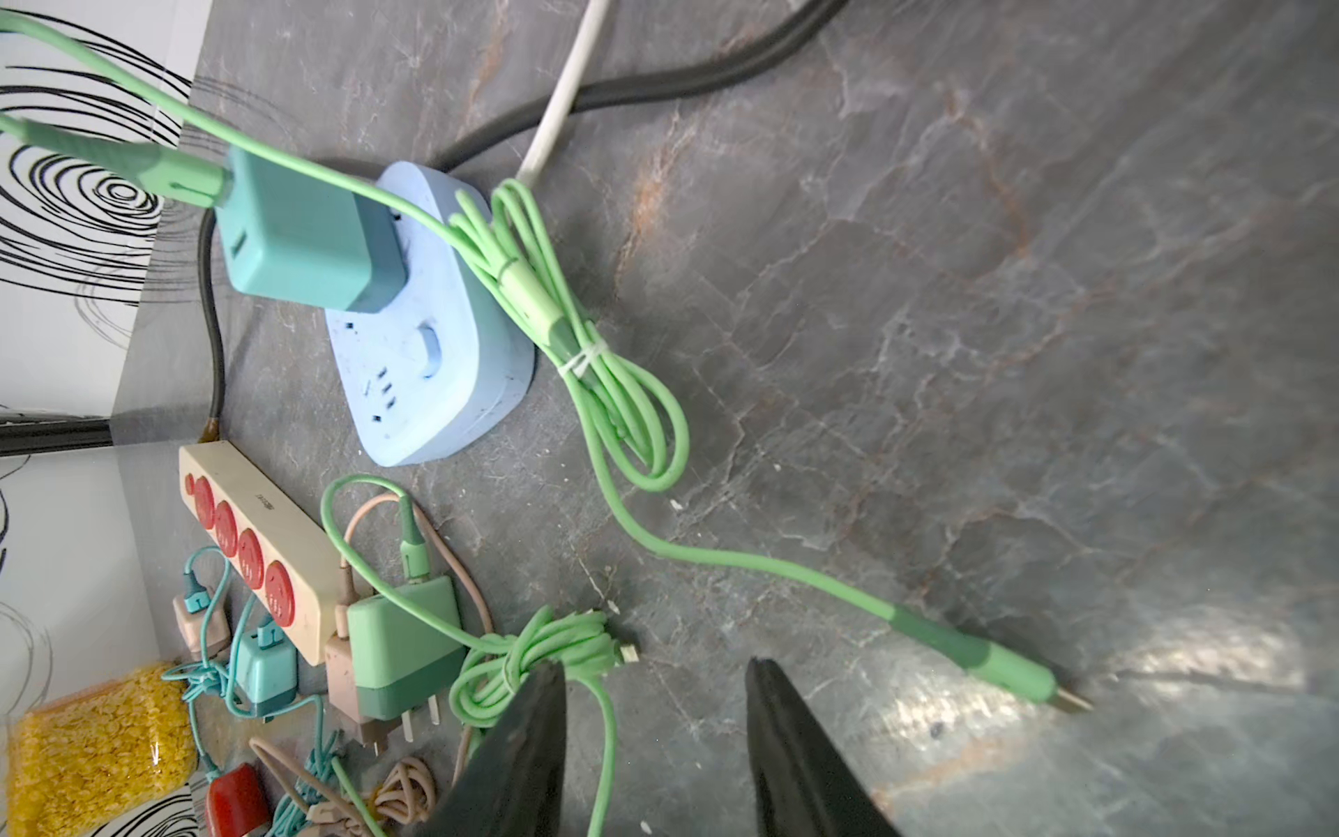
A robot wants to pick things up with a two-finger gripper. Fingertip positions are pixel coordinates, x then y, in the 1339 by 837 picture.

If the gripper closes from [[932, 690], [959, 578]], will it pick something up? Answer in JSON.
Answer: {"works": true}

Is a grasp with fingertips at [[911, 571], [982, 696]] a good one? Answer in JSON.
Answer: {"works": false, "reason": "slips"}

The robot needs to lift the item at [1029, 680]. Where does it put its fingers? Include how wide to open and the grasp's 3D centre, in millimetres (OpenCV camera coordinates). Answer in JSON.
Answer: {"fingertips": [[930, 688], [962, 572]], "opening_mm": 30, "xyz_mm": [71, 49, 114]}

